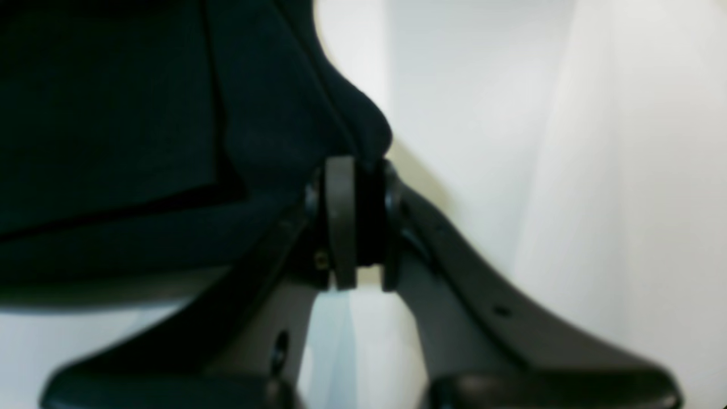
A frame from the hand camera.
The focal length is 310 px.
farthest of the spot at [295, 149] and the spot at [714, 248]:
the spot at [714, 248]
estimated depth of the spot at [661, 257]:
19.0 cm
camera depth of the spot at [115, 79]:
13.7 cm
